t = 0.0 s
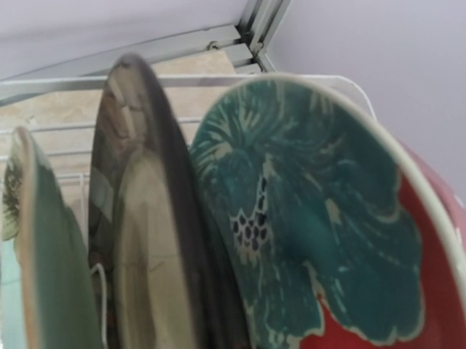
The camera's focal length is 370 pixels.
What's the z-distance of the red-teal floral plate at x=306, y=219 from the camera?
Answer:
Maybe 6.0 inches.
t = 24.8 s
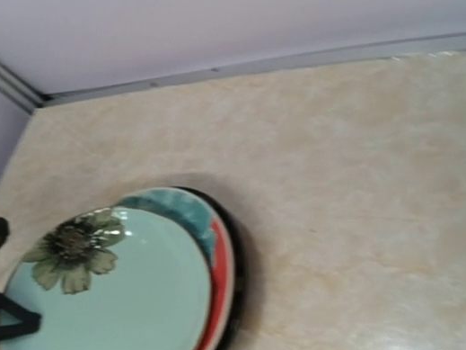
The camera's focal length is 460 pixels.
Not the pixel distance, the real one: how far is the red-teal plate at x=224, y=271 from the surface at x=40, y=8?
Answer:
Just about 17.8 inches.
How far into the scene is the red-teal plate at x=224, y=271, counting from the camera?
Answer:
Roughly 14.3 inches from the viewpoint.
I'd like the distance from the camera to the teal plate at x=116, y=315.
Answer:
Roughly 15.7 inches.
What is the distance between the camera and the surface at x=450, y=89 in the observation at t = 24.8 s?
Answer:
The depth is 15.1 inches.
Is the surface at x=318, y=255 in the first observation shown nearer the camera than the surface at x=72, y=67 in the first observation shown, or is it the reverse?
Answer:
The closer one is the surface at x=318, y=255 in the first observation shown.
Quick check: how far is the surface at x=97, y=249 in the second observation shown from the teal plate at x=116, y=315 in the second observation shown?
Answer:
Somewhere around 2.8 inches.
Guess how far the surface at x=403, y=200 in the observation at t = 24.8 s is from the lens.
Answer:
Estimated at 14.1 inches.
